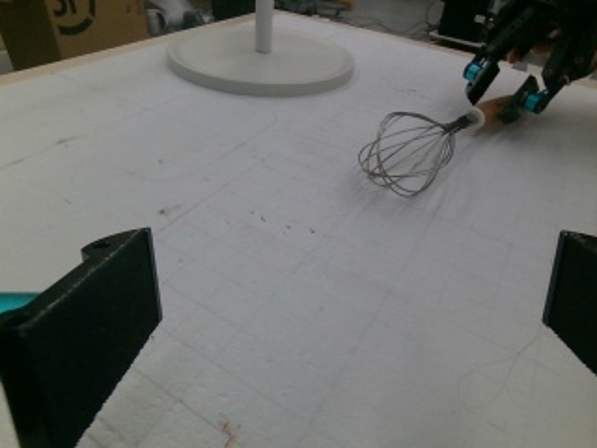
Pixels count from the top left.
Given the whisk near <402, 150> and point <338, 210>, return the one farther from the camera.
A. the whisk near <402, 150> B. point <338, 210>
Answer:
A
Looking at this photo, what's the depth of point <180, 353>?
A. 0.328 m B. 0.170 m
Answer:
B
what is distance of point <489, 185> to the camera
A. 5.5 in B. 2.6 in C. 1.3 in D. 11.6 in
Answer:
D
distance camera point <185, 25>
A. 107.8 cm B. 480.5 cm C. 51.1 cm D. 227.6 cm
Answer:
D
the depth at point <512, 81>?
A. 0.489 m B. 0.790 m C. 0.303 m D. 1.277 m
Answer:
A
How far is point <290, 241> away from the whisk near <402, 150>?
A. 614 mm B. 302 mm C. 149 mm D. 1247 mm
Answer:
C
